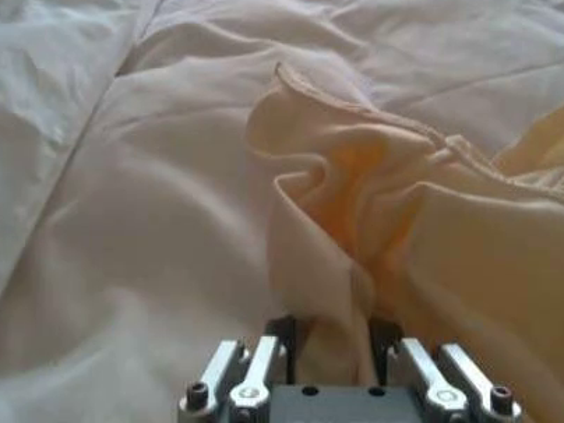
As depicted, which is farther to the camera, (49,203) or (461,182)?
(49,203)

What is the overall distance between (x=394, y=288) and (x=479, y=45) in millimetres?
330

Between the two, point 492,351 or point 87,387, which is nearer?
point 492,351

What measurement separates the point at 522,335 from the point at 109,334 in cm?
21.3

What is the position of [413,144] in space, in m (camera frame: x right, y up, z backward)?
(0.063, 0.024, -0.211)

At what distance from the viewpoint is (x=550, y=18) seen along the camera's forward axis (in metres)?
0.482

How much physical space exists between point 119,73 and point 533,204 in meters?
0.441

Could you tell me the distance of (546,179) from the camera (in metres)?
0.295

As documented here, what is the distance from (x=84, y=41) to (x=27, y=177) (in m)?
0.191

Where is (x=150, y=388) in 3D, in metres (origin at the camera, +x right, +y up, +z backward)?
(-0.063, -0.064, -0.227)

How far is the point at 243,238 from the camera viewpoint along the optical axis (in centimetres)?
29.2

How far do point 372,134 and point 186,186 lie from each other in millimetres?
159

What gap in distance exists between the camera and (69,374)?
0.809 ft

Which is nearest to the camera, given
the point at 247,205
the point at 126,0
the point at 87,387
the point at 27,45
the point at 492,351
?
the point at 492,351

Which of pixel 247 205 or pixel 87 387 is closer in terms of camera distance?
pixel 87 387

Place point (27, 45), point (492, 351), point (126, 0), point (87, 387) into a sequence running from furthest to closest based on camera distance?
point (126, 0)
point (27, 45)
point (87, 387)
point (492, 351)

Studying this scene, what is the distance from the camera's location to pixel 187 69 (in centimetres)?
45.5

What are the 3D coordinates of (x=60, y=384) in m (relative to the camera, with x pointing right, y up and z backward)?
(-0.113, -0.066, -0.243)

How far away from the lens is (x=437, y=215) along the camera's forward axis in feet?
0.649

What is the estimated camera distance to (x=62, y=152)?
14.47 inches

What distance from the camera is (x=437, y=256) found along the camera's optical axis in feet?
0.655

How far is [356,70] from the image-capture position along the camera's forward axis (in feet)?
1.499

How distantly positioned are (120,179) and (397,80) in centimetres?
26.0
